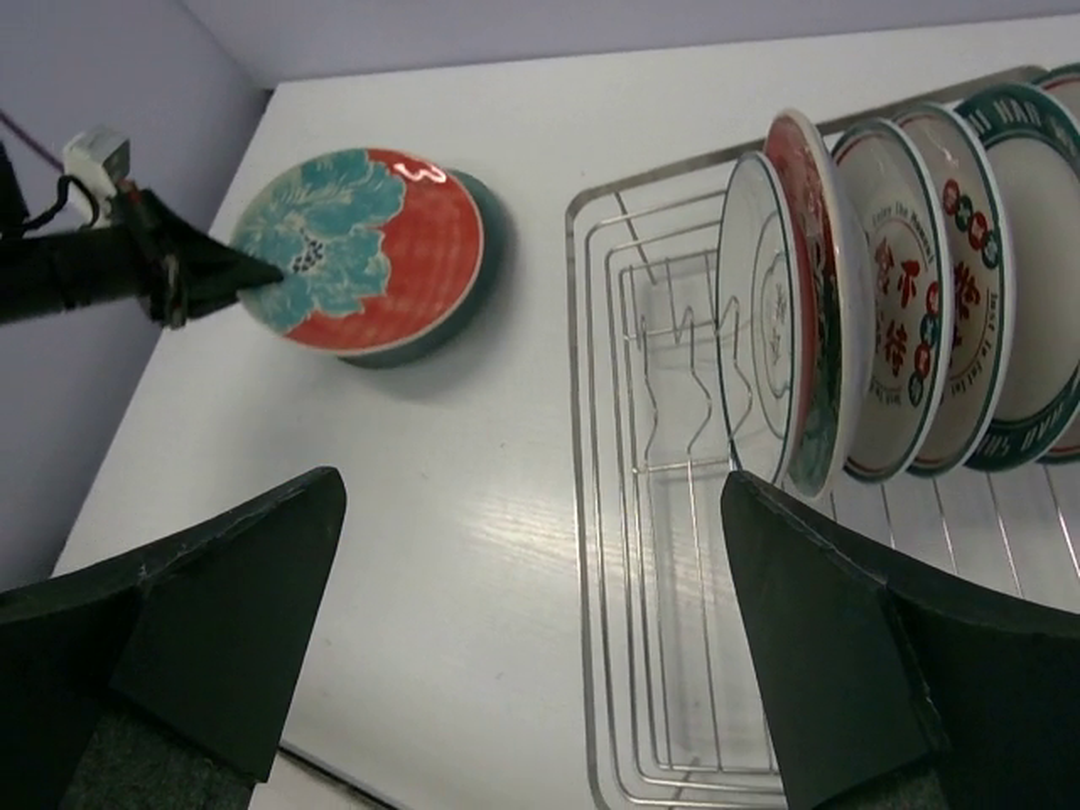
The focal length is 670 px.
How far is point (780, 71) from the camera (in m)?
0.578
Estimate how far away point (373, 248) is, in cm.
63.8
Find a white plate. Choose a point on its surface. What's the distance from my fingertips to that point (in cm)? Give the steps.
Where the fingertips would meet: at (528, 485), depth ≈ 14.9 cm
White plate: at (981, 237), depth ≈ 27.9 cm
Forward = object depth - fingertip depth = 27.9 - 14.9 = 13.0 cm
Right of the fingertips ≈ 18.7 cm
Down from the fingertips ≈ -8.8 cm
Total distance = √(forward² + right² + down²) = √(13.0² + 18.7² + (-8.8)²) = 24.4 cm
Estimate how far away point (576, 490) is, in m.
0.507
